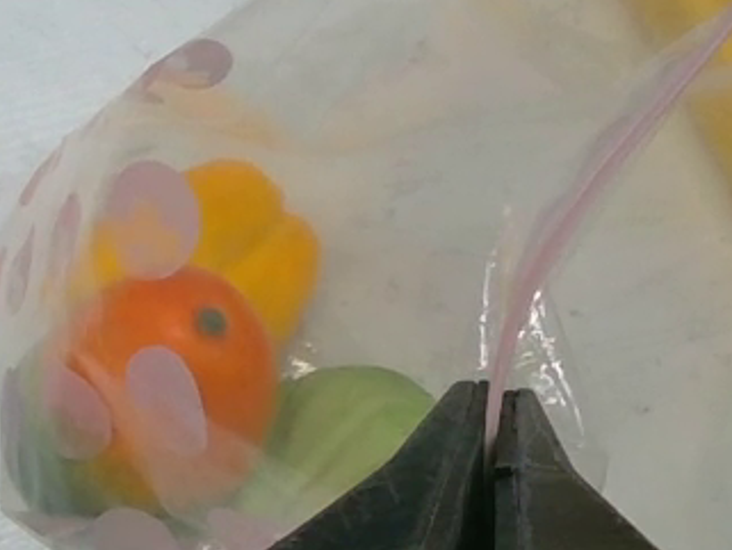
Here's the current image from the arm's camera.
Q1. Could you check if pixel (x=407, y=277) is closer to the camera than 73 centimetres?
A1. yes

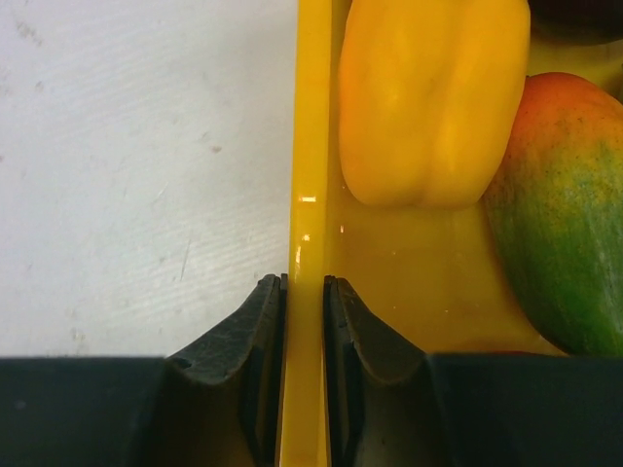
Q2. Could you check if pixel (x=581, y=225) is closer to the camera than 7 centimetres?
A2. no

